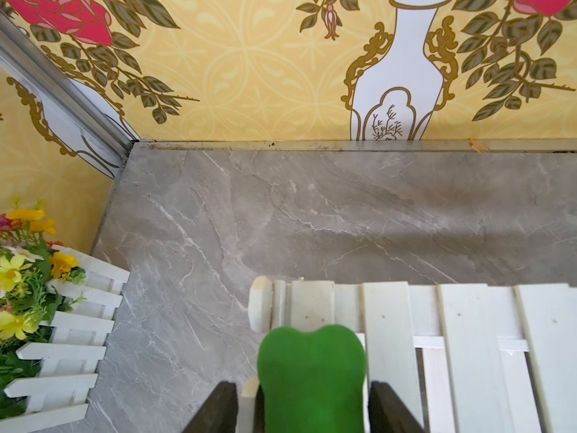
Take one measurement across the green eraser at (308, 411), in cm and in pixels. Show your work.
True size: about 3.1 cm
Edges: (264, 413), (362, 410)
Size in the image = sqrt((362 - 264)^2 + (413 - 410)^2) = 98 px
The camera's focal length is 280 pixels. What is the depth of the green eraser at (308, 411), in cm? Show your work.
Depth = focal length * true size / size in the image = 280 * 3.1 / 98 = 8.9 cm
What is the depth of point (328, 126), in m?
0.491
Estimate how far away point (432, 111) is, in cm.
44.0
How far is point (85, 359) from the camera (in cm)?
38.9
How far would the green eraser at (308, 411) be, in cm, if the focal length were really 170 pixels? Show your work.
Depth = focal length * true size / size in the image = 170 * 3.1 / 98 = 5.4 cm
